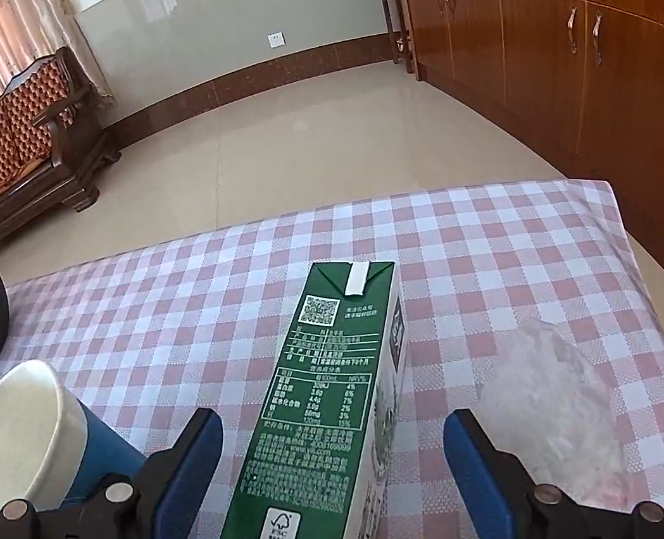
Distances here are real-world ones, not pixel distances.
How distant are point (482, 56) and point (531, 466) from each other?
57.27 inches

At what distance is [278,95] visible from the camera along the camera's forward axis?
82.30 inches

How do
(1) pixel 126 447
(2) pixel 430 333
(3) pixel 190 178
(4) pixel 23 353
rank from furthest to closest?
(3) pixel 190 178
(4) pixel 23 353
(2) pixel 430 333
(1) pixel 126 447

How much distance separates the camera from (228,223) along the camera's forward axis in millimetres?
1214

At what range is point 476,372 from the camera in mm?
170

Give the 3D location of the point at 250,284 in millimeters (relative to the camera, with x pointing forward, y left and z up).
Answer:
(253, 54, -9)

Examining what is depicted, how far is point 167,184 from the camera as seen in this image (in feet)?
5.164

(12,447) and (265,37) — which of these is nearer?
(12,447)

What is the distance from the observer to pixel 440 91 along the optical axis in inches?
65.37

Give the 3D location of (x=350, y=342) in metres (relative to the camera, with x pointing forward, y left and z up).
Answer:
(0.137, -0.007, -0.026)

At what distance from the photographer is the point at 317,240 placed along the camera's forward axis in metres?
0.268

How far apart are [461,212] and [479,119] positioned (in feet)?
4.383

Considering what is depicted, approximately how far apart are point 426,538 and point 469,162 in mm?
1201

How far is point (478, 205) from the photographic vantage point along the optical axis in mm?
259

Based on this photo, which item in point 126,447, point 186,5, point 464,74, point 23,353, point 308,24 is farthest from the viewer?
point 308,24

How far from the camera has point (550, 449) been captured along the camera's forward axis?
95 mm

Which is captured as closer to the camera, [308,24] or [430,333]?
[430,333]

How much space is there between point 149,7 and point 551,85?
2074mm

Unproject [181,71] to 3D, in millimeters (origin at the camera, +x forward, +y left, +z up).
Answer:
(1996, 889, 1213)

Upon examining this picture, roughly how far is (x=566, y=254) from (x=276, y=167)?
51.41 inches

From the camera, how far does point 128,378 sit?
219 millimetres

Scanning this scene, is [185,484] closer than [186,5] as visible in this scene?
Yes

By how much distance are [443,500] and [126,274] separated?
0.296 meters
